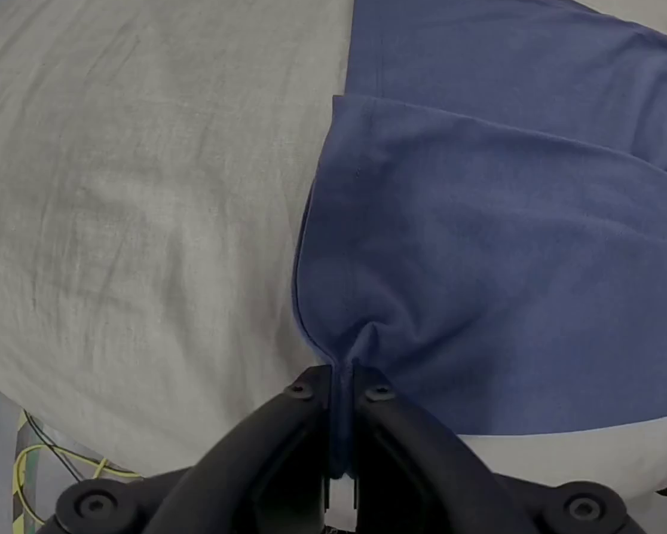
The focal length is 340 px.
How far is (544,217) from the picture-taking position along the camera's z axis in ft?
0.43

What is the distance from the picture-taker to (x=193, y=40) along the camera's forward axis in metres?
0.18

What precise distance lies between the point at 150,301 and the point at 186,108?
10.4cm

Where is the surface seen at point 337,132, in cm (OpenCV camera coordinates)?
(0.2, -6.1, 14.7)

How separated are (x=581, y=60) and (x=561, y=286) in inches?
6.79

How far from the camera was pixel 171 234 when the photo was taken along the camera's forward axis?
0.13m

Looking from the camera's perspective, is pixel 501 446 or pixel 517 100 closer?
pixel 501 446

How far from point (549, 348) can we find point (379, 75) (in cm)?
15.9

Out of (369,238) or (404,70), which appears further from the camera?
(404,70)

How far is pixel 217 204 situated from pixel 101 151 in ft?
0.28

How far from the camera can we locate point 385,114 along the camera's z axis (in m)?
0.15

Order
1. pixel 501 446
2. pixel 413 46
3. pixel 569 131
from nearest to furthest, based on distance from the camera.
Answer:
pixel 501 446 → pixel 569 131 → pixel 413 46

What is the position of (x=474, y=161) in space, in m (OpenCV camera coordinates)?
(0.065, -0.047, 0.141)

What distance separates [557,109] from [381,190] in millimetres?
124

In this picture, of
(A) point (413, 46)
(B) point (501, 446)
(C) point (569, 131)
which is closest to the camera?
(B) point (501, 446)

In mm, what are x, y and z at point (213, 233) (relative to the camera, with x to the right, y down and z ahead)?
(-49, -13, 133)

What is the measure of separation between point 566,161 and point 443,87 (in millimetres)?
77

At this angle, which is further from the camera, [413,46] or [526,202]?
[413,46]

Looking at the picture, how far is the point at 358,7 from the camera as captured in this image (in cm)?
18.4

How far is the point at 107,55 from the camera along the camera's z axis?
18.1cm

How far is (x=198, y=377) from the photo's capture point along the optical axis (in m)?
0.12

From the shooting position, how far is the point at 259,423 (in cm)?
7.9

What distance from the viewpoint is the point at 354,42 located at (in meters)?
0.17
